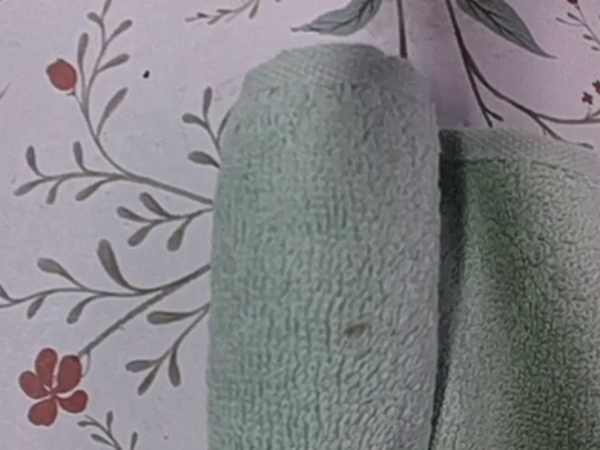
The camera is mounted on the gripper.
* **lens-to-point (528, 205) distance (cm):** 10
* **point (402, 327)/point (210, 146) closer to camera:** point (402, 327)
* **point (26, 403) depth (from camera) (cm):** 11
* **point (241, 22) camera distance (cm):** 13
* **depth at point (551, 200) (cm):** 10
